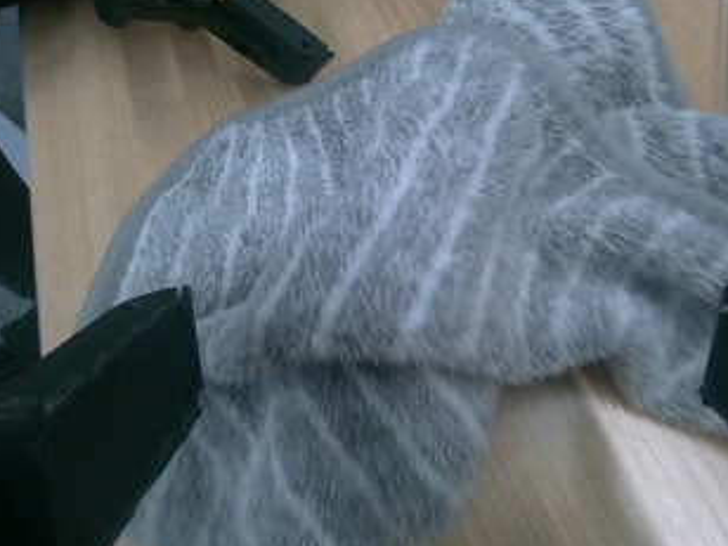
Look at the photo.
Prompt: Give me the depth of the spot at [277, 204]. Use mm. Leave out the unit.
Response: 132

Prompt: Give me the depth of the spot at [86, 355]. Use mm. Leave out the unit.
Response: 68

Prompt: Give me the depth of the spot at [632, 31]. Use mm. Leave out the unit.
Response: 162

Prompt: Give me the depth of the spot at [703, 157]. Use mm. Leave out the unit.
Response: 141

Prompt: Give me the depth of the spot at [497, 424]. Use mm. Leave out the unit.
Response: 139

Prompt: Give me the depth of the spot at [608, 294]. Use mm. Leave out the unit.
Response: 128

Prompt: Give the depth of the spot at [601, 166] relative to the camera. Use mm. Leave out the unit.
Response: 130

